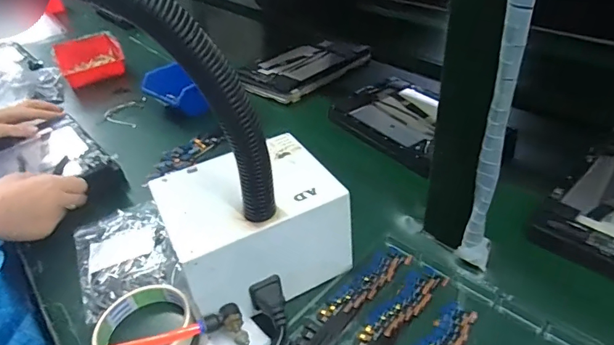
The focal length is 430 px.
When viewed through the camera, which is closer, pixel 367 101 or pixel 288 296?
pixel 288 296

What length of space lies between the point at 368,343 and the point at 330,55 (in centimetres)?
64.2

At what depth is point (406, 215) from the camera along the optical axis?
490mm

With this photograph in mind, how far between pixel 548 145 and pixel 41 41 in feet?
4.627

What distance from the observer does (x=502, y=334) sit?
1.216 ft

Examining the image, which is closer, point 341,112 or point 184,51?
point 184,51

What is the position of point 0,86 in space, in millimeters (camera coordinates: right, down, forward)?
(-595, -167, 836)

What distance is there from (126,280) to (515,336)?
1.243 ft

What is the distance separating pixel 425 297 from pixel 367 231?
0.316 ft

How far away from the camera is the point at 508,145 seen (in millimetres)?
593

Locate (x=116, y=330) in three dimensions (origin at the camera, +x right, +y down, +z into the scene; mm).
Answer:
(-183, 152, 413)

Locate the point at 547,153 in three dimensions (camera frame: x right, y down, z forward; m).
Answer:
(0.614, -0.048, 1.101)

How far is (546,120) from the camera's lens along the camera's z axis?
3.552 feet

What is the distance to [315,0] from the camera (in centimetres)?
115.0

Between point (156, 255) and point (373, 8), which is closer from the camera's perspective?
point (156, 255)

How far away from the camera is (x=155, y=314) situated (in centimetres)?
43.6

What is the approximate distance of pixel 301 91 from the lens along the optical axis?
76.6 centimetres

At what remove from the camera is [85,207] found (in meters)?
0.540

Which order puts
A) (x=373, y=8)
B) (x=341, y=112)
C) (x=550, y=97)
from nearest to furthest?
(x=341, y=112)
(x=550, y=97)
(x=373, y=8)

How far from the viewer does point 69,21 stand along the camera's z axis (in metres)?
1.368

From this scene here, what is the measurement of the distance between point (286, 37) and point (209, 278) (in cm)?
98.0

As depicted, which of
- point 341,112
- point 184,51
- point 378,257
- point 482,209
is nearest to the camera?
point 184,51

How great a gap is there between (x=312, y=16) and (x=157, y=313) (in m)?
0.945
